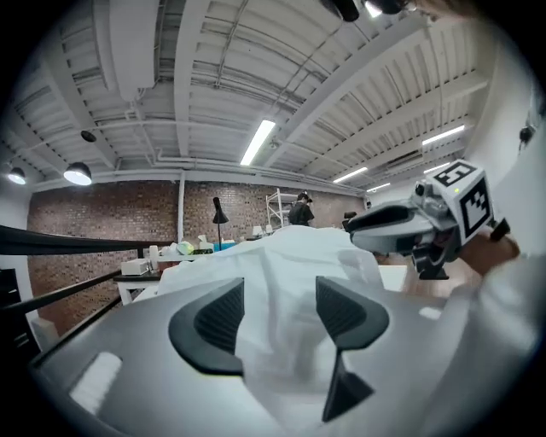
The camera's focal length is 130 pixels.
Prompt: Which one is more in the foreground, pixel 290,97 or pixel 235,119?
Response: pixel 290,97

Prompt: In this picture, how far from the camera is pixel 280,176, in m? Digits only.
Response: 3.80

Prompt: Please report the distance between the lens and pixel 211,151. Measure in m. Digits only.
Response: 2.64

